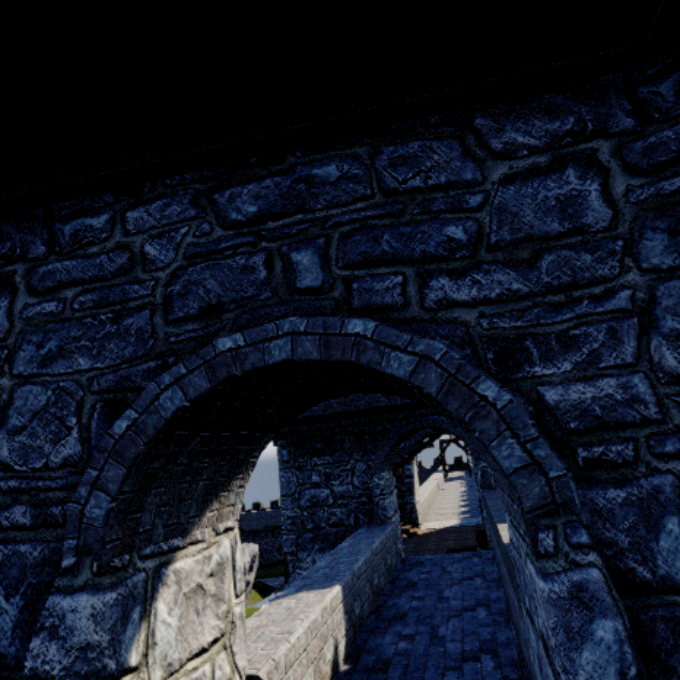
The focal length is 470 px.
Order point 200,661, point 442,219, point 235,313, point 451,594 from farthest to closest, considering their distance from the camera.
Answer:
1. point 451,594
2. point 200,661
3. point 235,313
4. point 442,219

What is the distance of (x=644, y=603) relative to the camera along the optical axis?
8.17 ft

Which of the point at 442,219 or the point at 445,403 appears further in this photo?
the point at 442,219

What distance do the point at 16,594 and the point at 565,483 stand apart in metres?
3.73

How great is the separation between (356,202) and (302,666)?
5.51 m

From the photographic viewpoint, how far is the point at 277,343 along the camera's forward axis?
324 cm

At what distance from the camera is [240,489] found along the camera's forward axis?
5.18 metres

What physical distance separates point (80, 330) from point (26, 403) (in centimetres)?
68

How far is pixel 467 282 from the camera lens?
3.09 meters

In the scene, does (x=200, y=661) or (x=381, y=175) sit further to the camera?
(x=200, y=661)

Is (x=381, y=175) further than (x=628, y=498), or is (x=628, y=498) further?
(x=381, y=175)

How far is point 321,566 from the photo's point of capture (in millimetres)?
9237

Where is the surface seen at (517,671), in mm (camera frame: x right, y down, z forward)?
(2393, 4433, 6336)

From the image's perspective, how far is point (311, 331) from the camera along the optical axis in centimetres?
319

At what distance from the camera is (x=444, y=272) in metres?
3.15

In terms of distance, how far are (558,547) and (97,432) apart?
3.17 m

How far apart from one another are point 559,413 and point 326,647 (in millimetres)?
5663

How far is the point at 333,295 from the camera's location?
3314mm

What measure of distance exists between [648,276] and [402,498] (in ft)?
67.6

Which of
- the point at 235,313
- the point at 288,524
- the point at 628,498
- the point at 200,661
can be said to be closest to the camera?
the point at 628,498

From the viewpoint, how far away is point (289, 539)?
14877mm

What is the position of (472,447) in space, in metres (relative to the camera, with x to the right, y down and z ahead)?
(3.99, 3.18, 13.97)

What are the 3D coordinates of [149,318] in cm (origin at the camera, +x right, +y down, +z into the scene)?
(-145, -18, 366)
